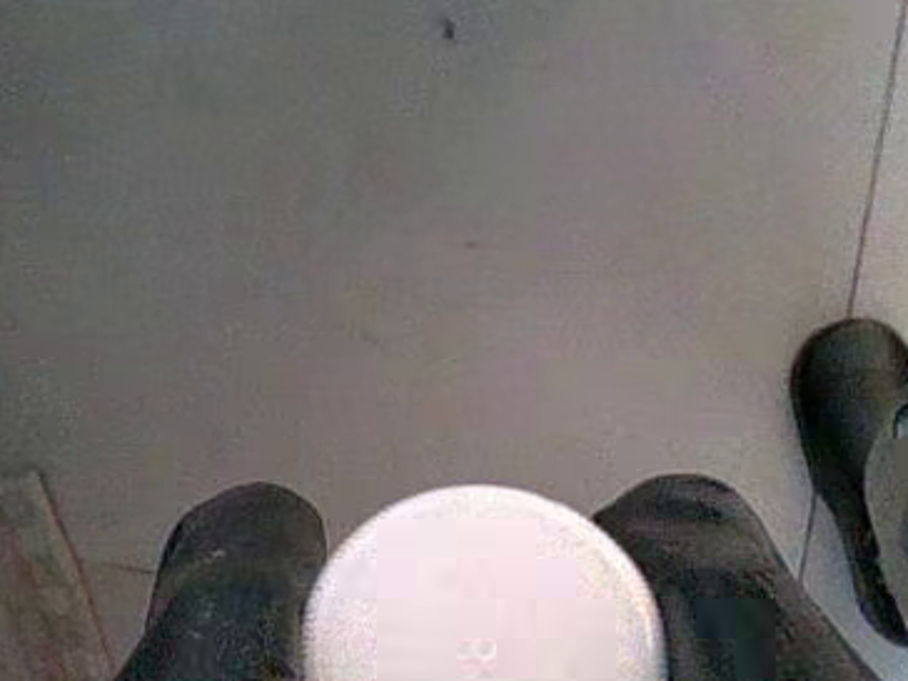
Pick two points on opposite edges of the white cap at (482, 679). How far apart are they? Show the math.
True size ≈ 2.6 cm
Opposite edges: (305, 679), (664, 679)
Apparent size = 664 − 305 = 359 px
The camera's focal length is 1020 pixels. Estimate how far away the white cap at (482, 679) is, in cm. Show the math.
Distance = focal length × true size ÷ apparent size = 1020 × 2.6 ÷ 359 = 7.4 cm
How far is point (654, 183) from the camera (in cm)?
64.6
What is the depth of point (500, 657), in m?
0.075
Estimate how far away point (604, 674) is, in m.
0.074
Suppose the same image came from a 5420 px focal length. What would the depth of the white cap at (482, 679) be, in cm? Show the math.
Distance = focal length × true size ÷ apparent size = 5420 × 2.6 ÷ 359 = 39.3 cm
